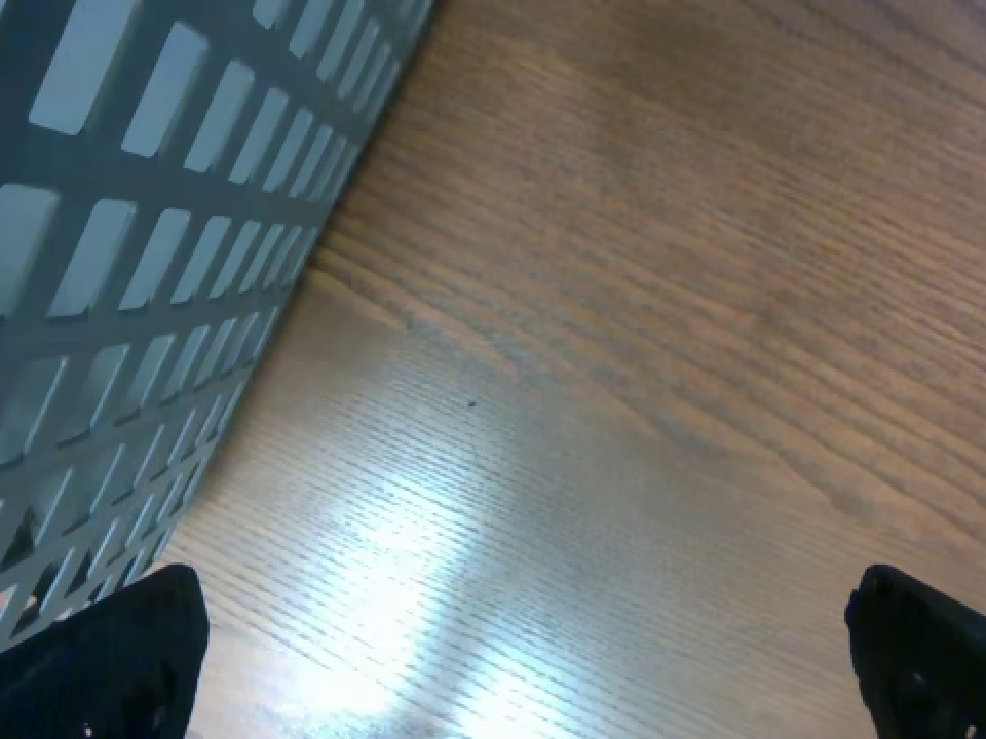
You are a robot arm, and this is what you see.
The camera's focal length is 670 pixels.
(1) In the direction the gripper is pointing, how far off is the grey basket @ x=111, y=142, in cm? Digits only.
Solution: 5.9
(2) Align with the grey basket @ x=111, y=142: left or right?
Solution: left
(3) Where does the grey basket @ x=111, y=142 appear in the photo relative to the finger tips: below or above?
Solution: above
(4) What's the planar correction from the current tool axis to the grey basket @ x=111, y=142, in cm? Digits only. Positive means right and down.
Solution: (-7.6, -5.6)
